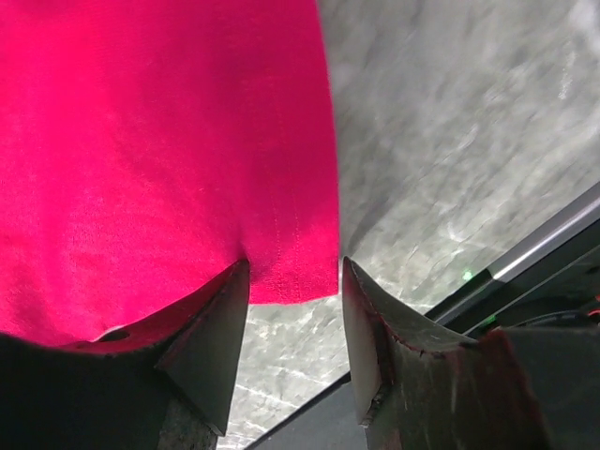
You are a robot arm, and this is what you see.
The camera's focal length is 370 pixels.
- depth to the point at (292,268): 14.9 cm
- the point at (432,400) compared to the point at (479,156), nearer: The point at (432,400)
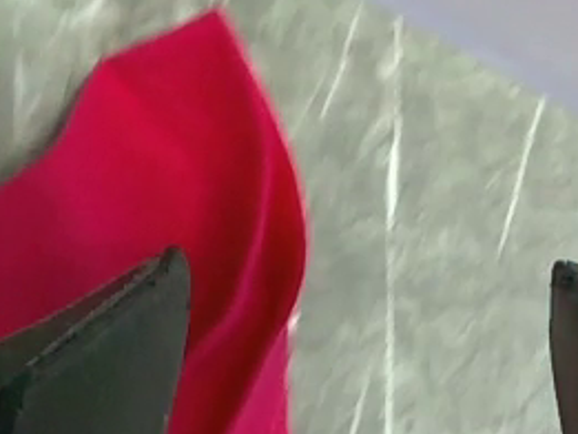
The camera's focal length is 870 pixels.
- depth to the point at (497,7): 24.9 cm
- the point at (91,184) compared to the point at (404,220), nearer: The point at (91,184)
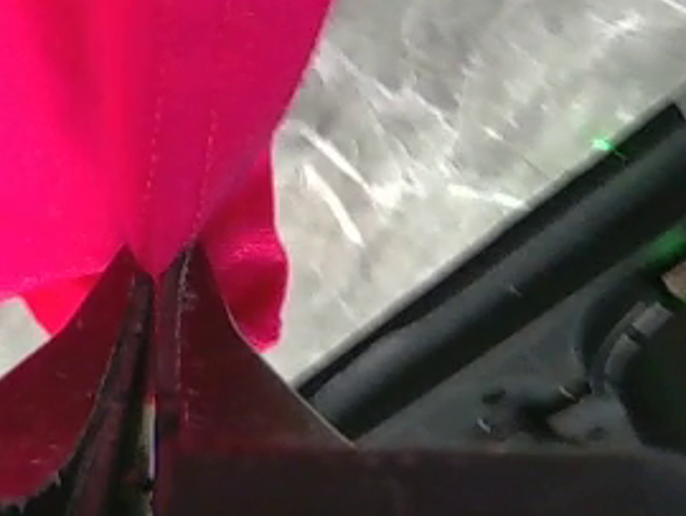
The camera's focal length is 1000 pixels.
- depth to the point at (402,191): 18.3 cm
- the point at (171,118) compared to the point at (651,255), nearer: The point at (171,118)
